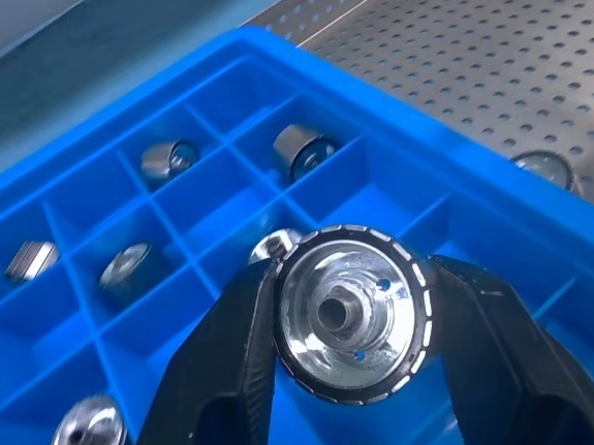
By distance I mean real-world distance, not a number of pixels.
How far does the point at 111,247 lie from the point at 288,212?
98 millimetres

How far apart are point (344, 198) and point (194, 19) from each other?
32.5cm

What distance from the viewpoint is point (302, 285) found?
3.83 inches

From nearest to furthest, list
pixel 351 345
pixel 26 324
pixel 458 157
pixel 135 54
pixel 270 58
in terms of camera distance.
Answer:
pixel 351 345
pixel 458 157
pixel 26 324
pixel 270 58
pixel 135 54

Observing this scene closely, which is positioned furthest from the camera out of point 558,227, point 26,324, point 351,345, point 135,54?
point 135,54

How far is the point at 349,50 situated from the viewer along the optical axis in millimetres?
327

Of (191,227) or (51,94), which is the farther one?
(51,94)

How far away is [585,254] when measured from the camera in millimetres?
126

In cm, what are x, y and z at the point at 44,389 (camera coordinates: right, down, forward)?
(-10.7, 7.1, 17.1)

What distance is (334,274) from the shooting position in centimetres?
9.6

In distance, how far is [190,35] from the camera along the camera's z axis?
413 millimetres

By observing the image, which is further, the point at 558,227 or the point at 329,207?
the point at 329,207

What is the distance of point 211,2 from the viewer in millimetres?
442

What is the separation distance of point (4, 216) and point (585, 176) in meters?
0.314

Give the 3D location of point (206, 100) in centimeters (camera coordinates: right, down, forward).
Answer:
(-5.8, -7.8, 26.4)

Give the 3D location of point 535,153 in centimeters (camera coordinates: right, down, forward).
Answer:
(13.0, -3.8, 21.5)

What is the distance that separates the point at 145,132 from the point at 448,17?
245 millimetres

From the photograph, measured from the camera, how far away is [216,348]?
0.223 ft

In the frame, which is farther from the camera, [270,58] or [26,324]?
[270,58]

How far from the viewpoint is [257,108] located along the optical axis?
0.275 meters

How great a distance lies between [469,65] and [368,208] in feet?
0.478

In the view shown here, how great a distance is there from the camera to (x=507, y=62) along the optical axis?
27.0 centimetres

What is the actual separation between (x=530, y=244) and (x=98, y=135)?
0.233 m
